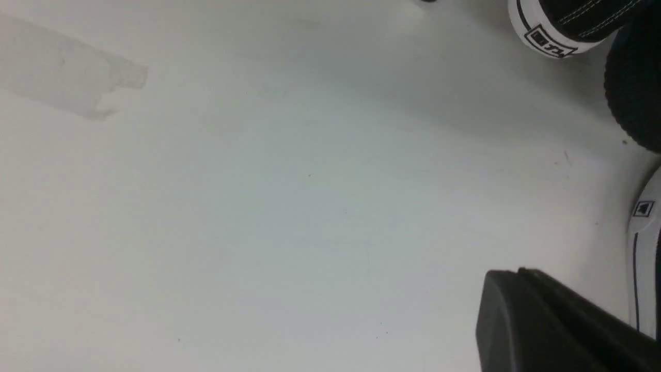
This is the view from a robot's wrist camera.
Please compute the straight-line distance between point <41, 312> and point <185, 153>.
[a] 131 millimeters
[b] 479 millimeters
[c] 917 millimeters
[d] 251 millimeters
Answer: a
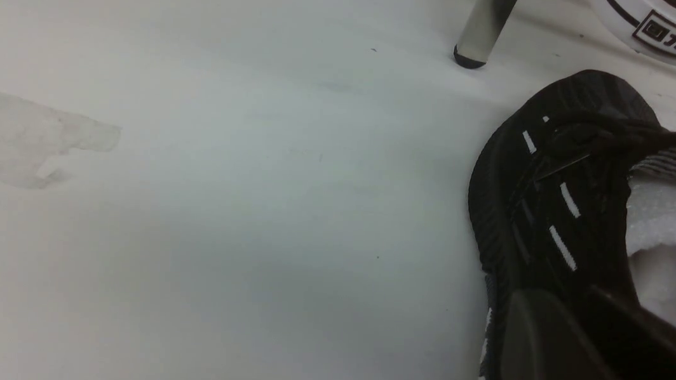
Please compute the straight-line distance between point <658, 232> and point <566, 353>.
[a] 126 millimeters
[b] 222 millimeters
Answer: a
